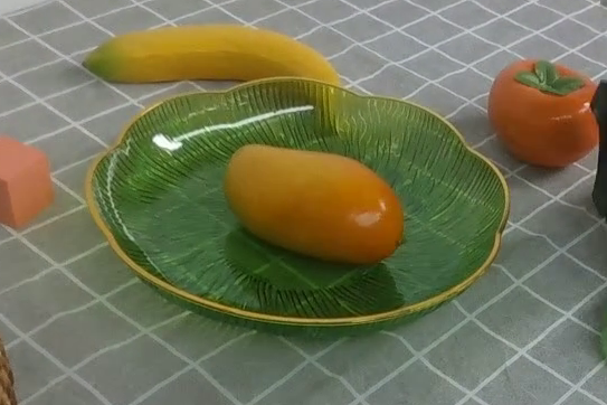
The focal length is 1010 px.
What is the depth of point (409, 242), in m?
0.67
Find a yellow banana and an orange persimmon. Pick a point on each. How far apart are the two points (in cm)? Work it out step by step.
Yellow banana: at (179, 52), depth ≈ 78.1 cm
Orange persimmon: at (542, 119), depth ≈ 72.6 cm
Gap across the image ≈ 28.2 cm
Depth gap = 78.1 - 72.6 = 5.5 cm
Straight-line distance = √(gap across the image² + depth gap²) = √(28.2² + 5.5²) = 28.7 cm
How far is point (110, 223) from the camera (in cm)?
61.4
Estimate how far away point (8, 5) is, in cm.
83.7
